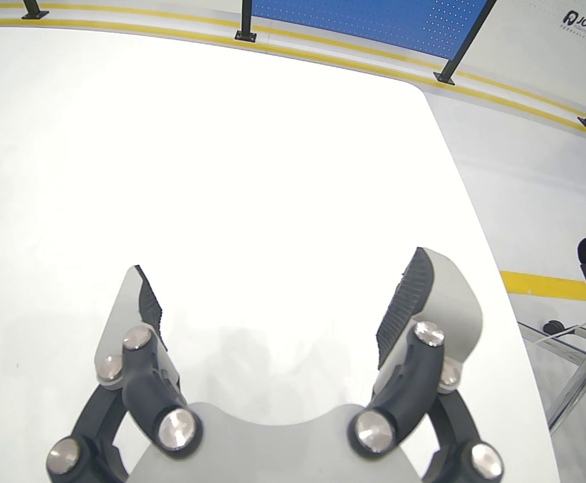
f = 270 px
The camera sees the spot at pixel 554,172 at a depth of 165 cm.
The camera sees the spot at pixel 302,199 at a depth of 25 cm.
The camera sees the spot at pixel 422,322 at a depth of 7 cm.
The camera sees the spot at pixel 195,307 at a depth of 18 cm.
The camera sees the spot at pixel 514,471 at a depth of 17 cm.
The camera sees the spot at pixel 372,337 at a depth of 20 cm.
